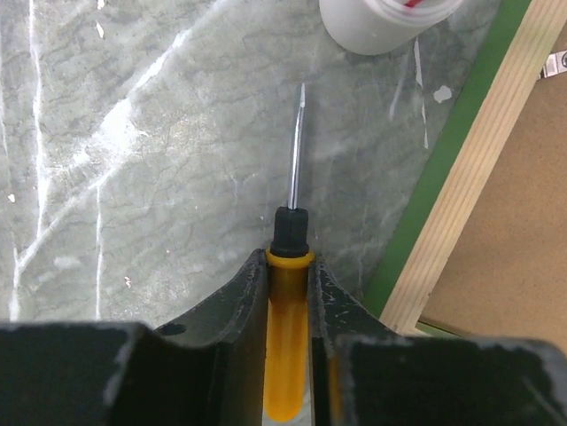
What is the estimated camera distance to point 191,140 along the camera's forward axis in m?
0.142

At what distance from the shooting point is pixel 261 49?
0.137 meters

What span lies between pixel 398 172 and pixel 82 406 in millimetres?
138

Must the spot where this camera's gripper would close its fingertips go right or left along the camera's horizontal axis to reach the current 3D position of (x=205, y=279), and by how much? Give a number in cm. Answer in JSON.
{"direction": "left", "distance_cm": 3.4}

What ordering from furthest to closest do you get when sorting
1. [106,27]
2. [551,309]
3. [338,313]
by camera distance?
[551,309], [106,27], [338,313]

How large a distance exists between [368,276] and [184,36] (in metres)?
0.115

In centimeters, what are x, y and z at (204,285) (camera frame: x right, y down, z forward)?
(-3.1, 2.9, 15.5)

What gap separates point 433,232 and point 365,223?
0.028m

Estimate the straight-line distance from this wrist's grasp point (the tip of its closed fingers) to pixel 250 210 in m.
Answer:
0.025

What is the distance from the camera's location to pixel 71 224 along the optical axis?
14.6 cm

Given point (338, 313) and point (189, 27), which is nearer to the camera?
point (338, 313)

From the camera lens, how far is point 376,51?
0.427 ft

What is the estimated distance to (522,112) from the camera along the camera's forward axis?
0.450 feet

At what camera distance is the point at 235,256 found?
6.02 inches

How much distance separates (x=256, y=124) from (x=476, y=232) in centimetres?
9.5

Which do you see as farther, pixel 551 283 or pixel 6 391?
pixel 551 283

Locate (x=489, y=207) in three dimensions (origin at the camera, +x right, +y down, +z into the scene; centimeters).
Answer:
(8.0, -0.2, 14.4)

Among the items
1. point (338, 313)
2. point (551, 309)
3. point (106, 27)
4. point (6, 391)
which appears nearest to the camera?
point (6, 391)

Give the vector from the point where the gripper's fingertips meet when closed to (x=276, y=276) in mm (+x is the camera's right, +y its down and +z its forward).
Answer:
(-6, 4, -13)

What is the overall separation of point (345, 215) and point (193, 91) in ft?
0.240

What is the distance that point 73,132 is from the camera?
0.139 metres

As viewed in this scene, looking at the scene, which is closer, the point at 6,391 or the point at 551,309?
the point at 6,391

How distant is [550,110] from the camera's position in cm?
13.8

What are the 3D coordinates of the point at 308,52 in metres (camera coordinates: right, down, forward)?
(0.009, -0.058, 0.139)

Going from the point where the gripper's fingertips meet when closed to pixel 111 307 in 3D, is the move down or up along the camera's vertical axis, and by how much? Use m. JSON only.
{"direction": "down", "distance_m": 0.019}

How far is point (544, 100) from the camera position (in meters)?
0.137

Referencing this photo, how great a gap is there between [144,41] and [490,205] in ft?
0.461
